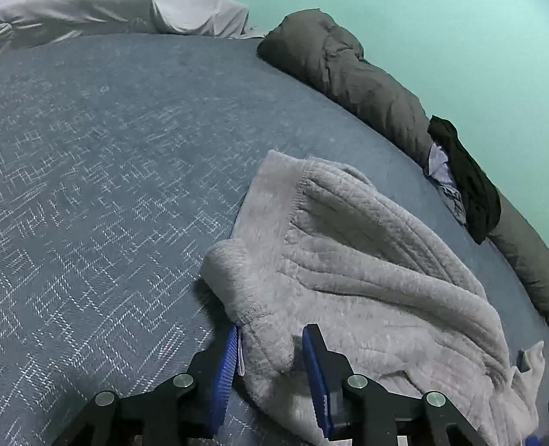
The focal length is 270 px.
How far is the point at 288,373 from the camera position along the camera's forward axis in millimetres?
115

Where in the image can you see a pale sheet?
(94, 8)

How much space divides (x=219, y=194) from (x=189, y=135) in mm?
86

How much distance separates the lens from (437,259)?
18.7 centimetres

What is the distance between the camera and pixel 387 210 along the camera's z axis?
0.605 ft

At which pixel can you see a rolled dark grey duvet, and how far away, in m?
(354,77), 0.656 m

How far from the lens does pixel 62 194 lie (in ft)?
0.430

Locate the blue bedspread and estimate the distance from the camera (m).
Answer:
[73, 180], 0.142 m

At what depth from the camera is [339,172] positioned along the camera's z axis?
0.634 feet

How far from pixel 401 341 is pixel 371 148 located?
1.605 feet

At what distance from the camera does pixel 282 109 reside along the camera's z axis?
44.2 cm

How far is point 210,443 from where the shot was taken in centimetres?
8.6

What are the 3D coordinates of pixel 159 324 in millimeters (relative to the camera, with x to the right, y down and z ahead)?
(-57, 49, 115)

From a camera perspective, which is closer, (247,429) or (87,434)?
(87,434)

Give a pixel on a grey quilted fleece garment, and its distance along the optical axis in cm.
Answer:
(354, 267), 18.0 cm

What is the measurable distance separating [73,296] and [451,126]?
1.005m

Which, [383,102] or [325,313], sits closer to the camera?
[325,313]

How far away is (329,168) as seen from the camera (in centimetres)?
19.4

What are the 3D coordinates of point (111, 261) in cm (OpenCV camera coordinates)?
(-8.8, 1.8, 12.3)

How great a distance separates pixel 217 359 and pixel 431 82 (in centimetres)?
122.4
